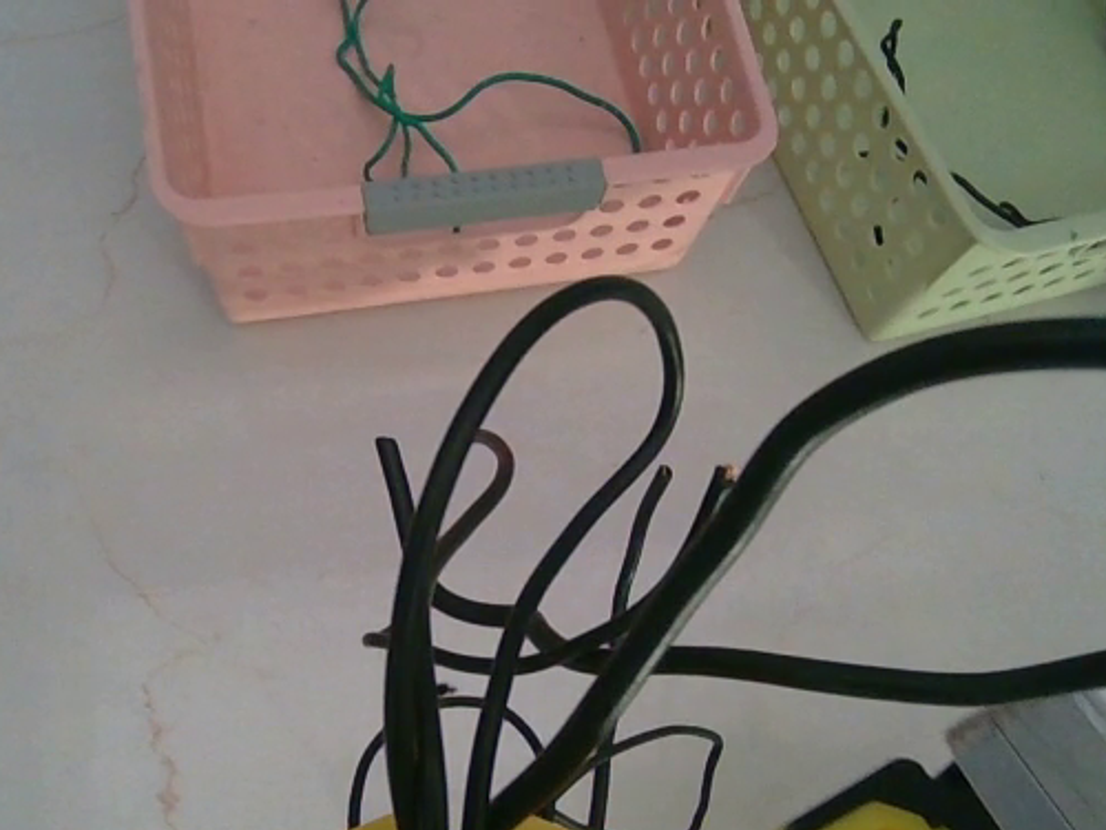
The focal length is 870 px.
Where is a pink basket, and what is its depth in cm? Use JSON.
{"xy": [259, 133], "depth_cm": 37.5}
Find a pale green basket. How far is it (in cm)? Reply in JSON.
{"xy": [1016, 100], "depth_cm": 40.3}
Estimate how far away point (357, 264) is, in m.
0.32
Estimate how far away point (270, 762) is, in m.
0.30
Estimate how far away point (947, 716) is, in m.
0.32
